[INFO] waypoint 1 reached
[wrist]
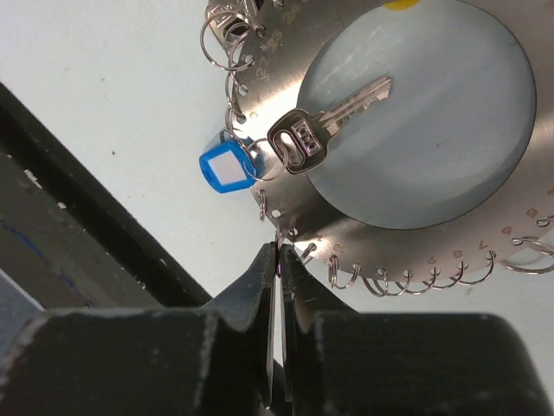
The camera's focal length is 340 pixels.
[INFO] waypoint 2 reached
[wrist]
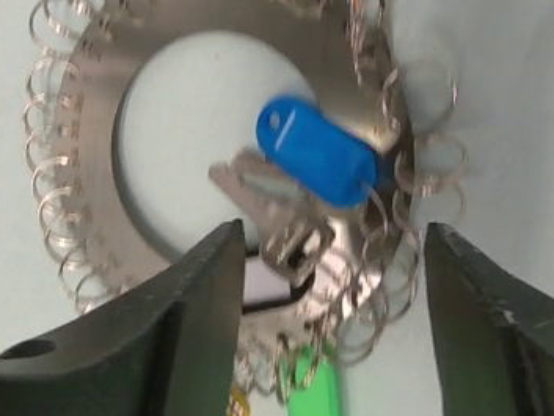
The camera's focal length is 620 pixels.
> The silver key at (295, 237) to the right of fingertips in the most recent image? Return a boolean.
false
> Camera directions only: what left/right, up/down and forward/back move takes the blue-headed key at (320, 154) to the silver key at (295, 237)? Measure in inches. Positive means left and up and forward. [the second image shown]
[+0, -1, +0]
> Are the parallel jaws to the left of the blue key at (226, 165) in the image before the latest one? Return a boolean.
false
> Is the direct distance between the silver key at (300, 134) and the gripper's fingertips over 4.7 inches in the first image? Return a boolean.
false
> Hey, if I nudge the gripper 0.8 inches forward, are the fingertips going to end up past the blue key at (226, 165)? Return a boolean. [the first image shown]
false
